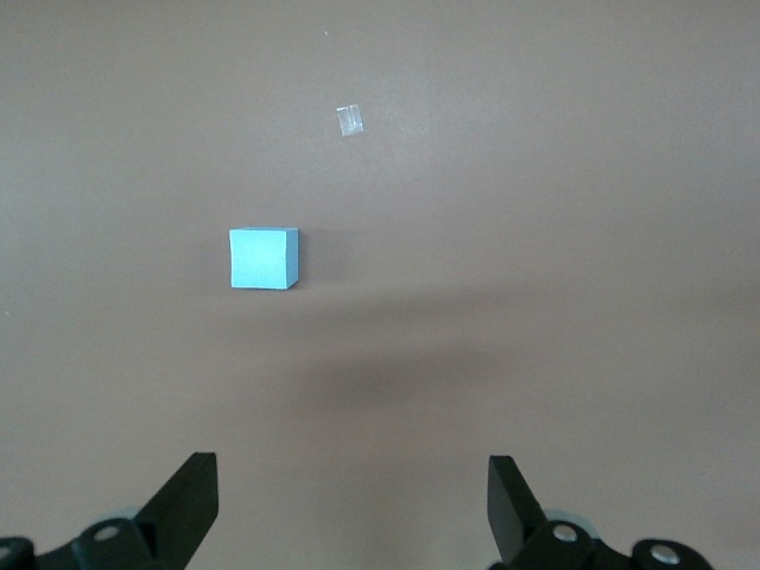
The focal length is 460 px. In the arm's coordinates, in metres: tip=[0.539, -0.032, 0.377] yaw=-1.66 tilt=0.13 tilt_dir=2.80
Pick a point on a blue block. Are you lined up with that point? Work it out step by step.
Blue block: at (265, 252)
Where the gripper would land: (385, 274)
Gap right in the picture ≈ -0.122 m
Gap up in the picture ≈ 0.036 m
Picture right, in the arm's axes = (cos(yaw), sin(yaw)) = (cos(-1.66), sin(-1.66)) = (-0.089, -0.996)
Picture up, in the arm's axes = (-sin(yaw), cos(yaw)) = (0.996, -0.089)
Move = gap right × picture right + gap up × picture up = -0.122 × (-0.089, -0.996) + 0.036 × (0.996, -0.089) = (0.047, 0.118) m
Goal = tip + move = (0.539, -0.032) + (0.047, 0.118) = (0.586, 0.086) m
Length of the move = √(0.047² + 0.118²) = 0.127 m
Lined up (within 0.02 m)? 0.127 ≥ 0.02, so no
